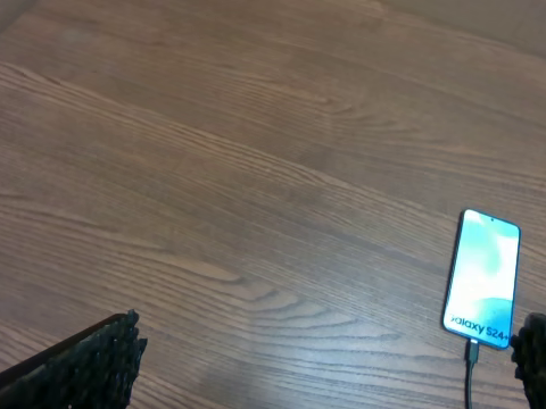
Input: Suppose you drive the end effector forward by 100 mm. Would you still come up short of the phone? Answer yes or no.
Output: yes
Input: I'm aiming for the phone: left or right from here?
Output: right
